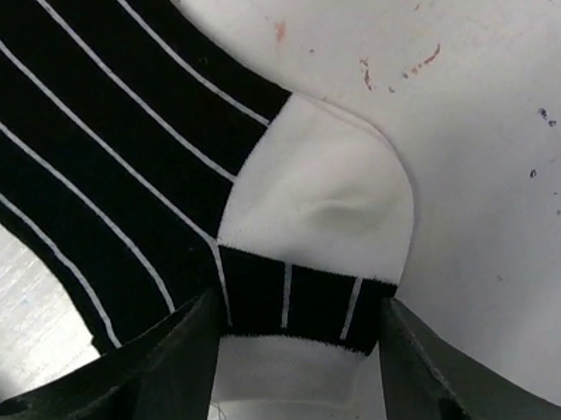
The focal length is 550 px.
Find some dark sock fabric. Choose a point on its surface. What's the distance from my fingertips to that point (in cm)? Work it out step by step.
Where the fingertips would meet: at (297, 307), depth ≈ 14.9 cm
Dark sock fabric: at (37, 69), depth ≈ 15.0 cm
Forward = object depth - fingertip depth = 15.0 - 14.9 = 0.1 cm
Right of the fingertips ≈ -7.1 cm
Down from the fingertips ≈ -6.5 cm
Total distance = sqrt(forward^2 + right^2 + down^2) = sqrt(0.1^2 + (-7.1)^2 + (-6.5)^2) = 9.6 cm
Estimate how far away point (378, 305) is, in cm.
15.3
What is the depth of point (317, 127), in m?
0.156
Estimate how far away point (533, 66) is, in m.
0.154
